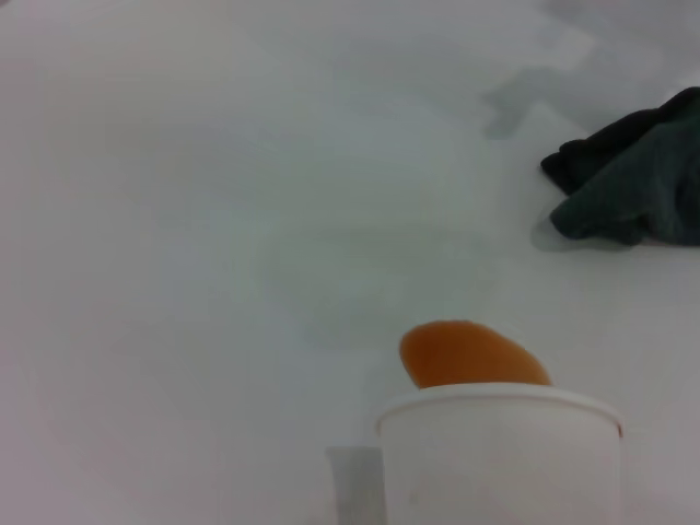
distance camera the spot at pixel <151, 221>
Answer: ~28.9 cm
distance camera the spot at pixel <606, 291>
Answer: ~29.2 cm
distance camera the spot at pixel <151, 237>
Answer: ~28.3 cm
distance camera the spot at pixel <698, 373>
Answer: ~27.0 cm
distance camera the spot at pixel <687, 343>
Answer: ~27.9 cm
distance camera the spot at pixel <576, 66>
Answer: ~39.6 cm
